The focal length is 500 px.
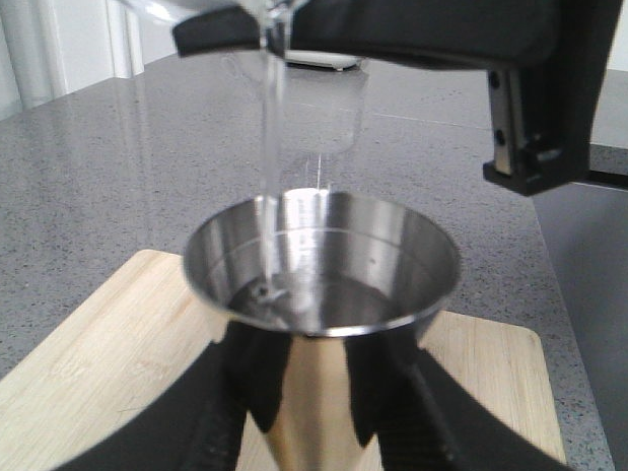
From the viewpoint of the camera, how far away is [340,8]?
3.66 inches

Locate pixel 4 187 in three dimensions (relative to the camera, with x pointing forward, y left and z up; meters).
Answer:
(0.472, 0.289, 0.045)

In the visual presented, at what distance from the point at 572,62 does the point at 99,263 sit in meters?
0.353

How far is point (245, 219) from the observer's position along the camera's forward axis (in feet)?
0.339

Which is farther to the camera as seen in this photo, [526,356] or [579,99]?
[526,356]

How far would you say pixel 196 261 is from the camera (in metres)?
0.092

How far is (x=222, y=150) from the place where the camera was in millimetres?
590

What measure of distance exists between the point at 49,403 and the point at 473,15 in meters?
0.254

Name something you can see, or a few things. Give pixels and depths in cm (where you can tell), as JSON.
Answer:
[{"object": "thin clear stream", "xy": [271, 163]}, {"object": "steel jigger", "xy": [321, 263], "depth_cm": 10.9}, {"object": "wooden board", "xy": [81, 355], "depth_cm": 27.7}]

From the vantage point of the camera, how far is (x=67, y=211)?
0.443m

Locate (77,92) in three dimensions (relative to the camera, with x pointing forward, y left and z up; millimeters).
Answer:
(733, 347, 209)

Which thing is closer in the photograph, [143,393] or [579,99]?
[579,99]

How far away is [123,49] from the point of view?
811mm

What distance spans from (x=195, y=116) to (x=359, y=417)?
25.76 inches

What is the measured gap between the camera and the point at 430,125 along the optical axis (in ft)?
2.386

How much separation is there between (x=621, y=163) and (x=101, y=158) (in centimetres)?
68.6

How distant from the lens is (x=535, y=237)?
46.7 cm

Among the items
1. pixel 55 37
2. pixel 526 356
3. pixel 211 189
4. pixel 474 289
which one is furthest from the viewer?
pixel 55 37
